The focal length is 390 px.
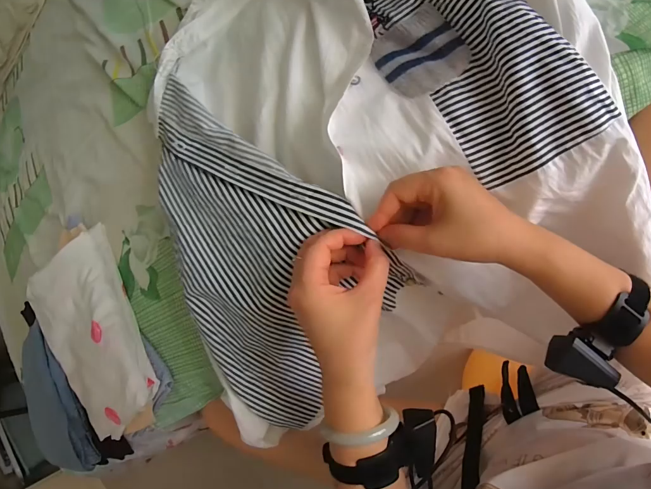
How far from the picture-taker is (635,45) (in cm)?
22.7

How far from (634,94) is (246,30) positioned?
1.348 feet

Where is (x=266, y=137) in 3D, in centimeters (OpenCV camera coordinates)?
(-6.0, -10.3, 36.7)

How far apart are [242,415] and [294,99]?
1.032 ft

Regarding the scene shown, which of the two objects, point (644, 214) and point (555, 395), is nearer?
point (644, 214)

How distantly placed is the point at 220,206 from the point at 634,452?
18.60 inches

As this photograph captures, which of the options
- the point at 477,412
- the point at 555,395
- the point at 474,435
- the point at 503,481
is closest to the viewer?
the point at 503,481

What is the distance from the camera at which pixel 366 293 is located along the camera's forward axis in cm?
29.1

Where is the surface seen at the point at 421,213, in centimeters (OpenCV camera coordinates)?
(8.3, -2.8, 32.9)

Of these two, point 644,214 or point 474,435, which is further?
point 474,435

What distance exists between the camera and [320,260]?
0.961 feet

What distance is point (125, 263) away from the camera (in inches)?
19.16

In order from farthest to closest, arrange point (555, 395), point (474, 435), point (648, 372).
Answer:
1. point (474, 435)
2. point (555, 395)
3. point (648, 372)

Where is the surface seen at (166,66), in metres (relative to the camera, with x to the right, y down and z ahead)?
(-0.202, -0.213, 0.412)

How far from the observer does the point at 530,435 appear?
1.096 ft

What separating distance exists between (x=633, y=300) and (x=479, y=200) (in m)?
0.149

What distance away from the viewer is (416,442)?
30.7 cm

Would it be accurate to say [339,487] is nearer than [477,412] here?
Yes

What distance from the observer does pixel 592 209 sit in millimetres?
284

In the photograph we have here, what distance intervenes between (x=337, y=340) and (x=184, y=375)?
277mm

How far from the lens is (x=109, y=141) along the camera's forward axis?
49.7 cm

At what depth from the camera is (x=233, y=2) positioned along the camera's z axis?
402mm

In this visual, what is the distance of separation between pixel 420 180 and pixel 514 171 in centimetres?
8.8
